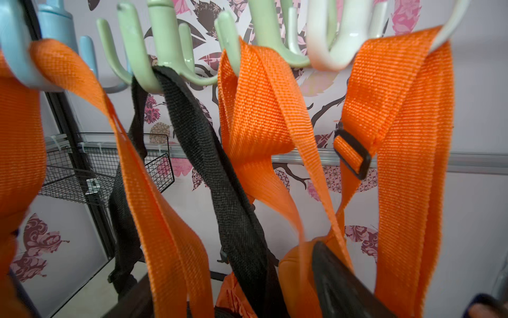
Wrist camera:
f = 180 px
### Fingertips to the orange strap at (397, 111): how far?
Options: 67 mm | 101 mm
101 mm

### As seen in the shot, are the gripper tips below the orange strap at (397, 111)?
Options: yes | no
yes

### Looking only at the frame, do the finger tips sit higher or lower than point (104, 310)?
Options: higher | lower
higher

